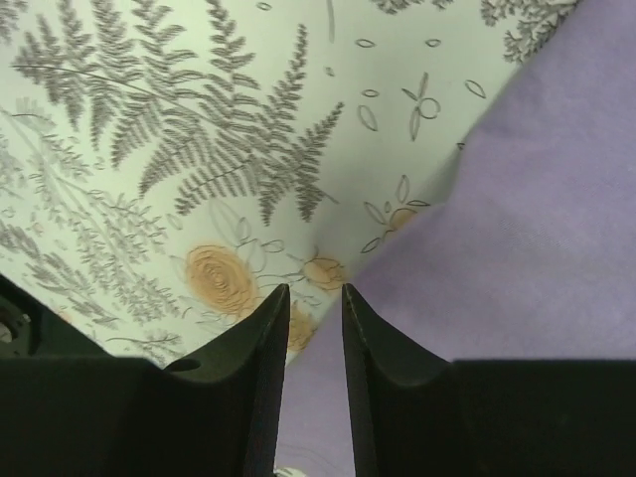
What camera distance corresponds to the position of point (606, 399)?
1.24 inches

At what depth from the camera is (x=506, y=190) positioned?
0.429 ft

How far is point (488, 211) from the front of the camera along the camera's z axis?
0.136 meters

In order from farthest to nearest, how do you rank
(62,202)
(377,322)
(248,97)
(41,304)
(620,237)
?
(41,304), (62,202), (248,97), (620,237), (377,322)

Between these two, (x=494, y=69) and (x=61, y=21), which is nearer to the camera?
(x=494, y=69)

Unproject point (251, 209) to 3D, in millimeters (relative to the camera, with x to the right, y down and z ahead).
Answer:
(-29, -15, 169)

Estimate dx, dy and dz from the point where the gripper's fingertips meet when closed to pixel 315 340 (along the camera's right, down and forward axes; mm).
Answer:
(0, 28, 40)

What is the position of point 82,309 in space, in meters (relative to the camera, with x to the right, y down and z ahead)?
(-0.150, 0.042, 0.246)

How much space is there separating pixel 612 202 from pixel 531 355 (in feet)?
0.218

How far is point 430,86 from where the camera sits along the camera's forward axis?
12.5 centimetres

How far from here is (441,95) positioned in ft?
0.411

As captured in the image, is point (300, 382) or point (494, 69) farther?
point (300, 382)

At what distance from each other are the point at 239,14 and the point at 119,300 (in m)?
0.173

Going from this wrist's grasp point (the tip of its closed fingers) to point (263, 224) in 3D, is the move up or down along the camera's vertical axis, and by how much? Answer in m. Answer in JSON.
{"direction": "up", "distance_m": 0.027}

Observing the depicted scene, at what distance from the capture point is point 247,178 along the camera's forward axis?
163mm

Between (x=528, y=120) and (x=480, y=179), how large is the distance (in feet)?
0.074

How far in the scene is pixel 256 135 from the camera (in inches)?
6.03

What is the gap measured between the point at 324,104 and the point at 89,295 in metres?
0.191

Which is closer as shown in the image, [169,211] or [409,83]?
[409,83]

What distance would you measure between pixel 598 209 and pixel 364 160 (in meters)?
0.078

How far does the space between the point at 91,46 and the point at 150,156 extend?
0.161 ft

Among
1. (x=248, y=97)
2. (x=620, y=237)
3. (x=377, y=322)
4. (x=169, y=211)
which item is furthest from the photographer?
(x=169, y=211)

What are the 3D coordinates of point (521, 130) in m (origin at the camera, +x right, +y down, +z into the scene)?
(0.064, -0.035, 0.122)

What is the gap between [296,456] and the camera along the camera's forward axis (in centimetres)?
23.7

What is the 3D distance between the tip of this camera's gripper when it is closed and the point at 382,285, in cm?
3.1

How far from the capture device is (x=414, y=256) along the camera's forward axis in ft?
0.502

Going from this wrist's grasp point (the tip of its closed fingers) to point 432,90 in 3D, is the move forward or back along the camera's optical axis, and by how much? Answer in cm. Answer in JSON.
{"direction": "back", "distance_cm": 2.4}
